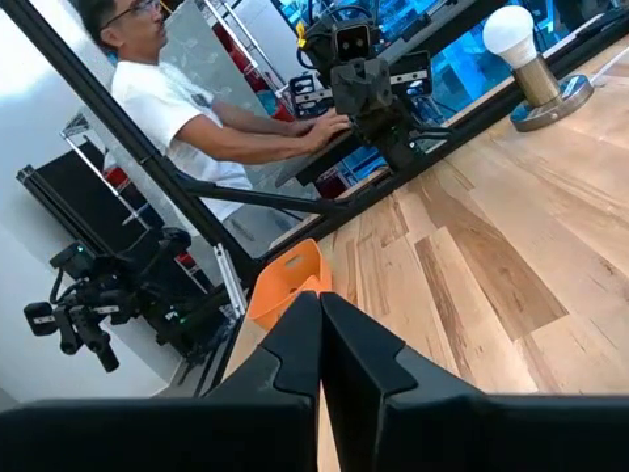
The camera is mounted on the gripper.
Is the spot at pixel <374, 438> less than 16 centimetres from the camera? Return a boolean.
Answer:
true
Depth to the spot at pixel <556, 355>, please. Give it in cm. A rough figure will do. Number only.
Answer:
30
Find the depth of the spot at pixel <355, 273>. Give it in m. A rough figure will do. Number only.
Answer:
0.60
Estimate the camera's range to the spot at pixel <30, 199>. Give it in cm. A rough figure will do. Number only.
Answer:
226
